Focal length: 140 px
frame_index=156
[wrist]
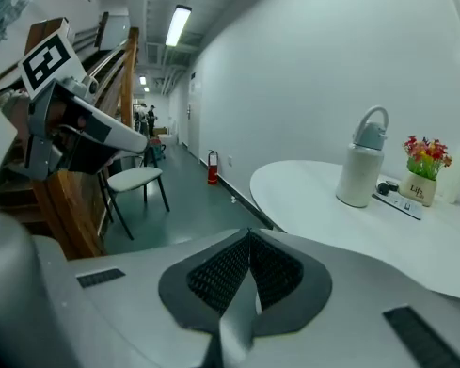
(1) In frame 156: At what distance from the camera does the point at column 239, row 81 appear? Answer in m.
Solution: 1.20 m
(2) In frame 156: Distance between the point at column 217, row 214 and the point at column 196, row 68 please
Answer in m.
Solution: 2.83 m
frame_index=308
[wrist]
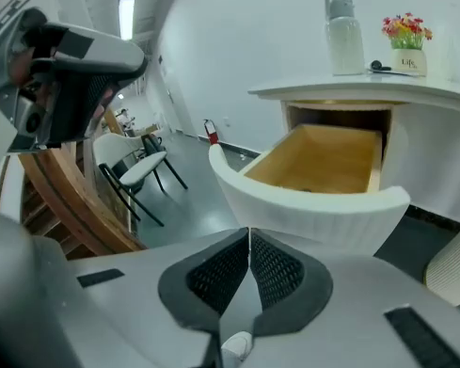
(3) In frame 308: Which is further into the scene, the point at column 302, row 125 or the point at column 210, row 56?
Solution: the point at column 210, row 56
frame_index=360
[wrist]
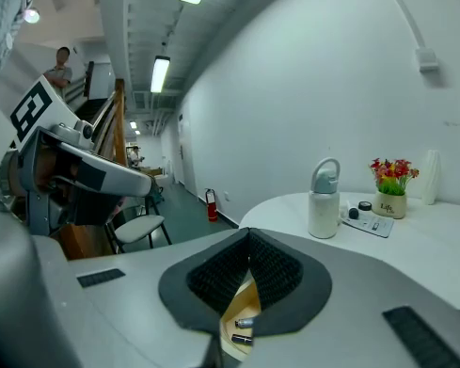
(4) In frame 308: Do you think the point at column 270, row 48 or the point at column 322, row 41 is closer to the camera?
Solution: the point at column 322, row 41
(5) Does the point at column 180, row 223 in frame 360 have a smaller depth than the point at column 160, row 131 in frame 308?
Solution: yes
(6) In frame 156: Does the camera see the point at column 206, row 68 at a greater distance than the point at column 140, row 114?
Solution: no
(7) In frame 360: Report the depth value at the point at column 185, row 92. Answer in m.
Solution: 2.55 m
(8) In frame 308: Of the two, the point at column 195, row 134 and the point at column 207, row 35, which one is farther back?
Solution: the point at column 195, row 134
